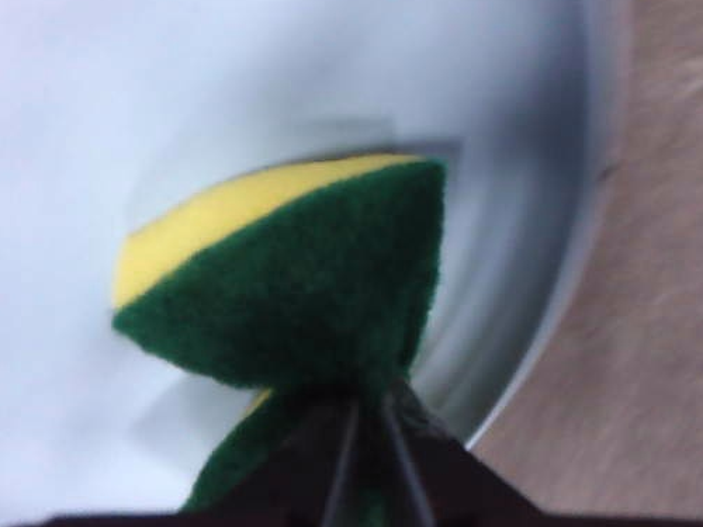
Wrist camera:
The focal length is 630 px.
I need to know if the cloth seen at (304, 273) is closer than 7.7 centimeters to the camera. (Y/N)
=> N
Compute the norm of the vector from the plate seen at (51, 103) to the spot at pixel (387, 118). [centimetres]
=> 8.8 centimeters
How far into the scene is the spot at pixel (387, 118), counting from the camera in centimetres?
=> 17.9 centimeters
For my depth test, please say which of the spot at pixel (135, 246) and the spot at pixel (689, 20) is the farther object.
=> the spot at pixel (689, 20)
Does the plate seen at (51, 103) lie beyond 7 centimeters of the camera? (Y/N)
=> Y
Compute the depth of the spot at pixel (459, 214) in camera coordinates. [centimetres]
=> 18.8 centimeters
